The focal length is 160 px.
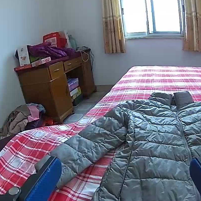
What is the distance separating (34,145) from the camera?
1.760 feet

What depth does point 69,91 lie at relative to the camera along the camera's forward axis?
6.623 ft

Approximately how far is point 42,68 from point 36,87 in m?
0.274

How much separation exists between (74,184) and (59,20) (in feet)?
9.267

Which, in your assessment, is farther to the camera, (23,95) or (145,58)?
(145,58)

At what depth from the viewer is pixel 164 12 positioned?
196.8 cm

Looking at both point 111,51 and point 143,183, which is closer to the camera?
point 143,183

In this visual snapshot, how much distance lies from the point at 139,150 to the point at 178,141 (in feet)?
0.426

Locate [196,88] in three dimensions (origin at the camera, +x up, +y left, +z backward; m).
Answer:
(0.086, -0.584, -0.820)

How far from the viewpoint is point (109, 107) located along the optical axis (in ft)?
2.497

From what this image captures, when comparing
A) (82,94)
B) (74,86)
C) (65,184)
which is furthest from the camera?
(82,94)

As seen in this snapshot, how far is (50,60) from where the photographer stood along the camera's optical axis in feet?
5.408

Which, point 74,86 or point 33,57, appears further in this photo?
point 74,86

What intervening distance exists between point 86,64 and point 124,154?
7.250 feet

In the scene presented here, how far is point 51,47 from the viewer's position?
6.102ft

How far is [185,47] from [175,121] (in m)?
1.937

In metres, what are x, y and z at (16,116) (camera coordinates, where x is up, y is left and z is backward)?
(-0.155, 0.968, -1.572)

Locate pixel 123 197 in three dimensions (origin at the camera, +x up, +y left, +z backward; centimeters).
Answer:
(-20.4, -4.2, -27.8)

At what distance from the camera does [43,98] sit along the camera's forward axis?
180.7 centimetres

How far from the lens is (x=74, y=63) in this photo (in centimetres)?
213.0

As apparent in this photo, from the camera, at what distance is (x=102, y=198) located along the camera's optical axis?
0.281 m

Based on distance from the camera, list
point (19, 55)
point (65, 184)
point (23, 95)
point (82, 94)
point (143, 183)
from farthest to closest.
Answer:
point (82, 94) > point (23, 95) > point (19, 55) > point (65, 184) > point (143, 183)

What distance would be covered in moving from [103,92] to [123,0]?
63.38 inches
